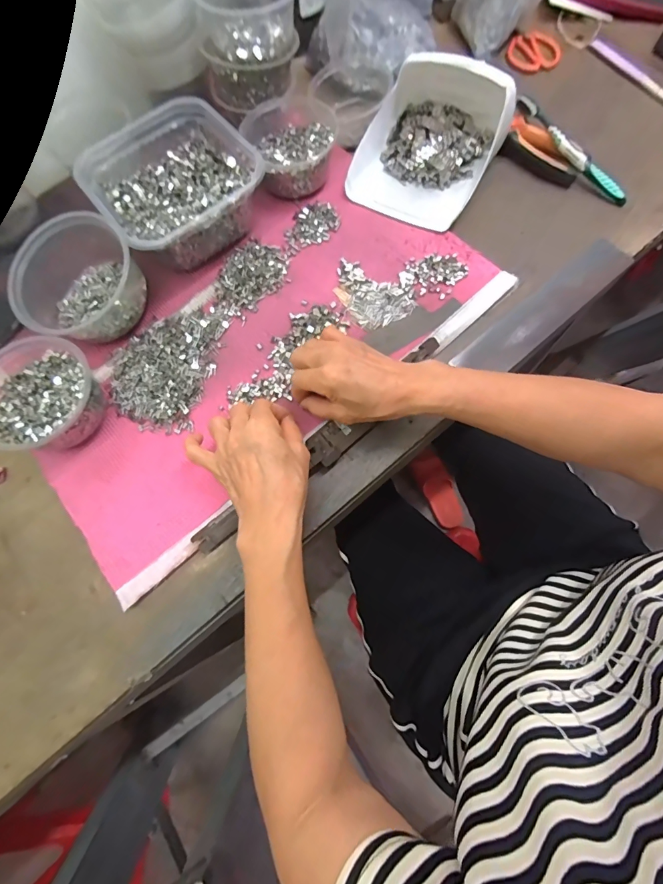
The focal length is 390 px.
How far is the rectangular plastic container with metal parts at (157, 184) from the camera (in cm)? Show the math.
Edge pixels: (130, 123), (228, 247)
Real size ≈ 18.5 cm
Apparent size = √((228 - 130)² + (247 - 123)²) = 158 px
Distance from the camera = focal length × real size / apparent size = 390 × 18.5 / 158 = 45.7 cm
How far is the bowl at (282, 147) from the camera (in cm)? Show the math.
Edge pixels: (287, 95), (287, 199)
Real size ≈ 13.0 cm
Apparent size = 199 - 95 = 104 px
Distance from the camera = focal length × real size / apparent size = 390 × 13.0 / 104 = 48.8 cm
